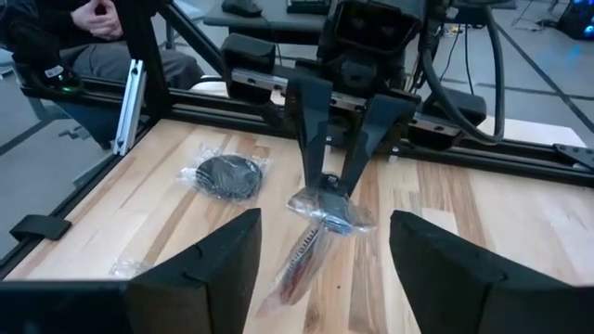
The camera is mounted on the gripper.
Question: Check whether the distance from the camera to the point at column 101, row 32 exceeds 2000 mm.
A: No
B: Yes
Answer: A

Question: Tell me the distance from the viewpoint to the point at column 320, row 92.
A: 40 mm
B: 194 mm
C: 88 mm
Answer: B

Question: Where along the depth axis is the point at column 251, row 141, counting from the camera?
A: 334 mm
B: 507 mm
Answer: B

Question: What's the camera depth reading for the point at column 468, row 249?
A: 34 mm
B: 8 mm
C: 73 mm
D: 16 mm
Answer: C

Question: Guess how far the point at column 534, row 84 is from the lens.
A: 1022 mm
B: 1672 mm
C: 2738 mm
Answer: C

